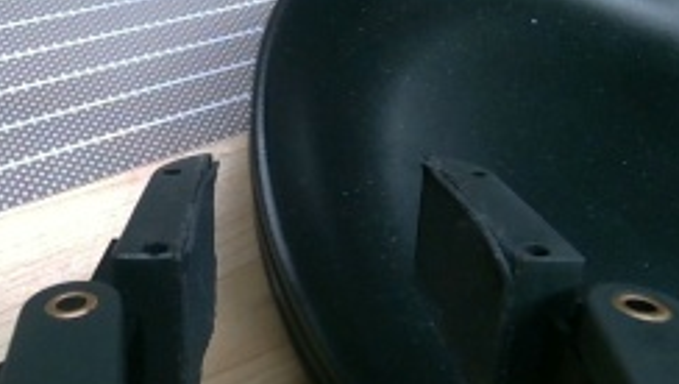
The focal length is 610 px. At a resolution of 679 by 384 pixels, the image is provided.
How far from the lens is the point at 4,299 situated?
137 millimetres

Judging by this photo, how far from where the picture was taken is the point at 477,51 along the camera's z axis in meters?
0.209

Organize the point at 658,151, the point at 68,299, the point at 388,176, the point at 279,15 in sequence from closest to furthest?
1. the point at 68,299
2. the point at 279,15
3. the point at 388,176
4. the point at 658,151

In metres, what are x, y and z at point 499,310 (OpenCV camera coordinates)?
(0.019, 0.014, 0.075)

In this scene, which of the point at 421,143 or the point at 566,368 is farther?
the point at 421,143

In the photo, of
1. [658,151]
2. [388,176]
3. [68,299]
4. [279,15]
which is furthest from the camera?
[658,151]

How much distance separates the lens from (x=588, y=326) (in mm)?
70

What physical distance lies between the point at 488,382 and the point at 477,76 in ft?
0.476

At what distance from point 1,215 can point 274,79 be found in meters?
0.080

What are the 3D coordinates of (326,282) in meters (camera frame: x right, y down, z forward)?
(-0.003, 0.019, 0.127)

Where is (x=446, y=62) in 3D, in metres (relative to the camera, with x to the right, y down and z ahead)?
(0.034, -0.042, 0.201)

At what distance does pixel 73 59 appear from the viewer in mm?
178

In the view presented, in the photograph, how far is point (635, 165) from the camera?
21.7 centimetres

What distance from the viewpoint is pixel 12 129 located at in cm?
15.9

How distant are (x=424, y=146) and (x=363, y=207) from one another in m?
0.035

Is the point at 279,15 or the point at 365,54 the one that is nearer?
the point at 279,15

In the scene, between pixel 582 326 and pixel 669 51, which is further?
pixel 669 51

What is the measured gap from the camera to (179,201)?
0.087m

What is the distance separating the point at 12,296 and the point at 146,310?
0.276 ft

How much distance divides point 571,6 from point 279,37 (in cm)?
13.3

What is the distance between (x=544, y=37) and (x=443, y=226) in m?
0.158

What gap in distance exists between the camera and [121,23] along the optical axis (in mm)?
191

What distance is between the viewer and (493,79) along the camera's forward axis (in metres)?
0.208
